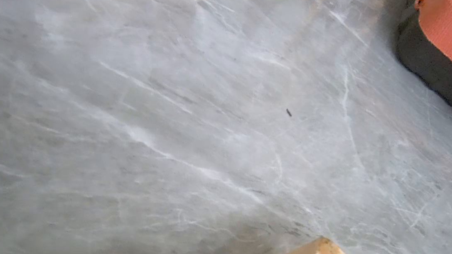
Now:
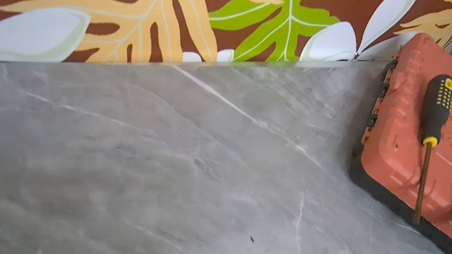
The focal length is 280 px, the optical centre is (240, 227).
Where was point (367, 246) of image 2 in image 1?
[428, 140]
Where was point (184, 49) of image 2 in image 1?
out of view
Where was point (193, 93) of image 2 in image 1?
out of view
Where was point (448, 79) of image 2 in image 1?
out of view
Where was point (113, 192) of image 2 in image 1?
[75, 19]
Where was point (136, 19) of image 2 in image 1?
out of view
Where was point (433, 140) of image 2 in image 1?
out of view
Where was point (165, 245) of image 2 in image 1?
[165, 103]
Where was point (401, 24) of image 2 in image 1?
out of view
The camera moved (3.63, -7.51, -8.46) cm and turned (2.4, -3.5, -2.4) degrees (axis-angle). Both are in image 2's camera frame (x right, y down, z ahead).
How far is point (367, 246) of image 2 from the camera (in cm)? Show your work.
Match in image 1: (428, 140)
Lens distortion: small, but non-square pixels can throw off triangulation
Estimated depth ≈ 32.0 cm
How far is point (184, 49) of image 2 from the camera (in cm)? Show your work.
Match in image 1: out of view, so can't triangulate
Estimated depth ≈ 33.4 cm
